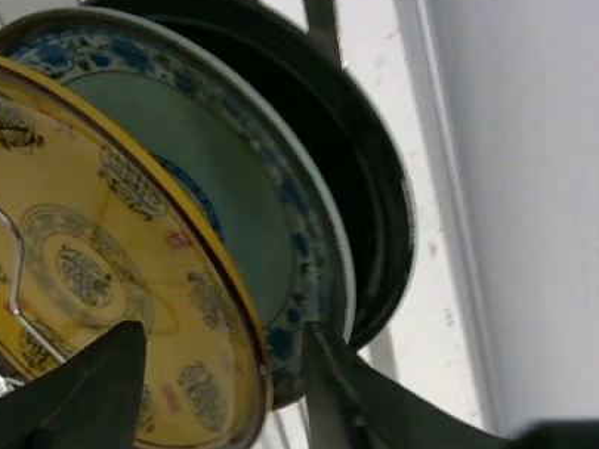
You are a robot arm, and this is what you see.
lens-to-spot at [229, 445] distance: 17 cm
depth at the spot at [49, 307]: 19 cm
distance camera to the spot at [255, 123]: 15 cm
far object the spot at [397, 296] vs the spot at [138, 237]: The spot at [397, 296]
